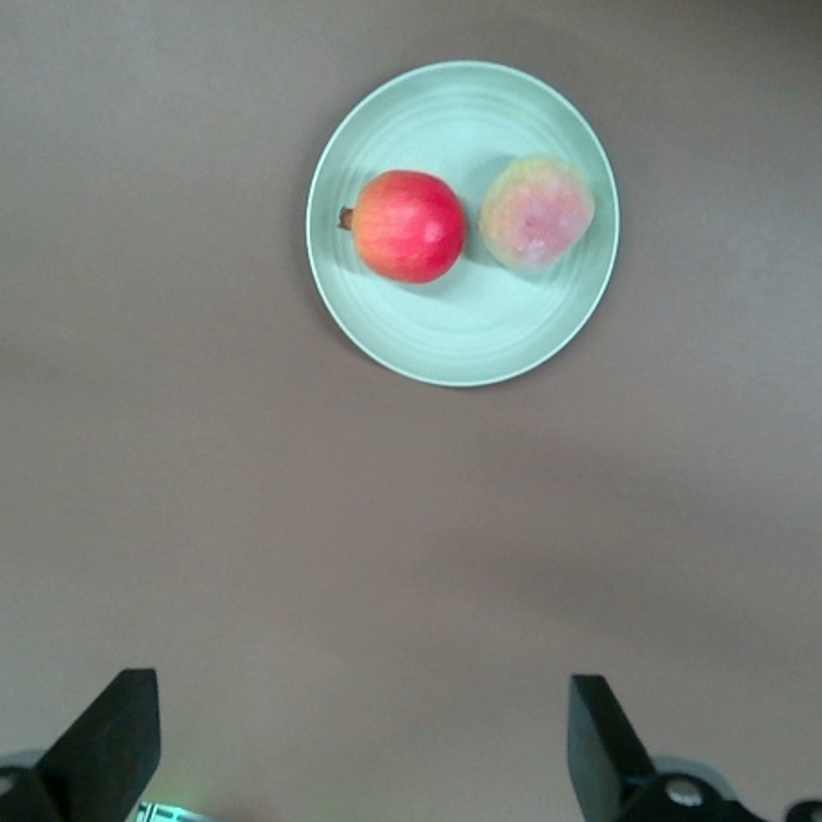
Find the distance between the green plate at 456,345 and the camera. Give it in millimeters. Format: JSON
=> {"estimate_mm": 543}
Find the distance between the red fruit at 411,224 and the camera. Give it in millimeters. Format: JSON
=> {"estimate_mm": 446}
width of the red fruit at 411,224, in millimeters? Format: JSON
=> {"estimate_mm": 78}
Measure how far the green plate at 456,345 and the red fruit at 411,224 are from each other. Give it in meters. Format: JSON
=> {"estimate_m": 0.12}
